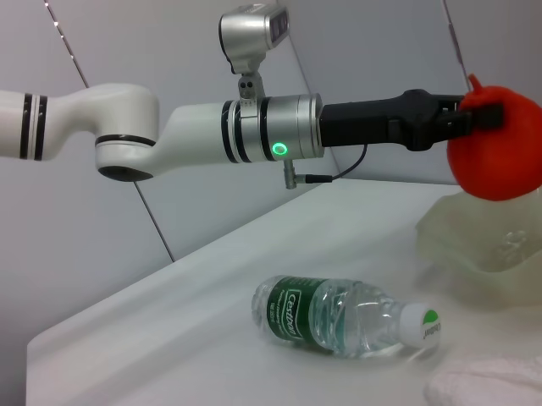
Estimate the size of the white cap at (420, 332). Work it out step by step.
Real size ≈ 3.1 cm
Edges: (420, 304), (420, 348)
Size in pixels = 348 - 304 = 44 px
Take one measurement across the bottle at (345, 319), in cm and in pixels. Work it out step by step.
Real size ≈ 6.2 cm
Edges: (341, 355), (351, 280)
Size in pixels = √((351 - 341)² + (355 - 280)²) = 76 px
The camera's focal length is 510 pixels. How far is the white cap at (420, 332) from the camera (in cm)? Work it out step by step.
Distance from the camera = focal length × real size / size in pixels = 510 × 3.1 / 44 = 35.9 cm
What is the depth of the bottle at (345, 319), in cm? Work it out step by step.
Distance from the camera = focal length × real size / size in pixels = 510 × 6.2 / 76 = 41.6 cm
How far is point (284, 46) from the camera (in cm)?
93.9
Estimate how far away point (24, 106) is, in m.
0.464
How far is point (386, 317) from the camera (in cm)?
39.3
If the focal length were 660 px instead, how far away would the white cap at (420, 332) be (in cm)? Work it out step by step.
Distance from the camera = focal length × real size / size in pixels = 660 × 3.1 / 44 = 46.5 cm
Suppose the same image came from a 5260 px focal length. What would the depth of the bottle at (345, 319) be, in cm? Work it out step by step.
Distance from the camera = focal length × real size / size in pixels = 5260 × 6.2 / 76 = 429.1 cm
